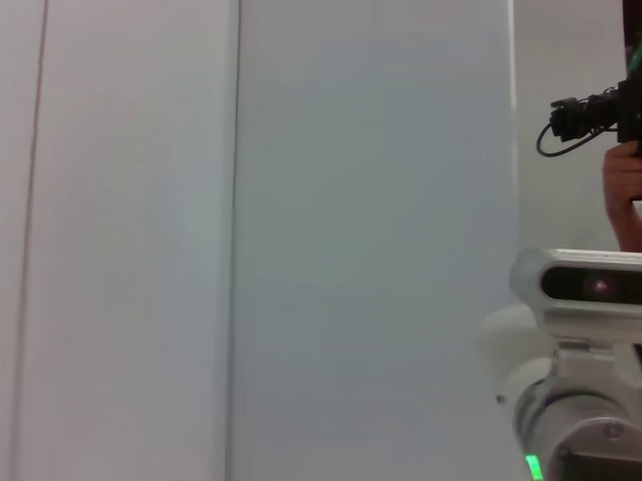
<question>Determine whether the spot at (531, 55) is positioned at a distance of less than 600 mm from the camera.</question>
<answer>no</answer>
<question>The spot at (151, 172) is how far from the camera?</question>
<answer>69.7 cm</answer>
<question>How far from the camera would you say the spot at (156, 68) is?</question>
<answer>72.2 cm</answer>
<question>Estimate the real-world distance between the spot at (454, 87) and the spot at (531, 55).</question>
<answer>70.4 cm</answer>
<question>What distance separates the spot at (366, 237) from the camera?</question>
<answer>82.8 cm</answer>
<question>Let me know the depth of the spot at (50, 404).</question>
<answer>51.8 cm</answer>
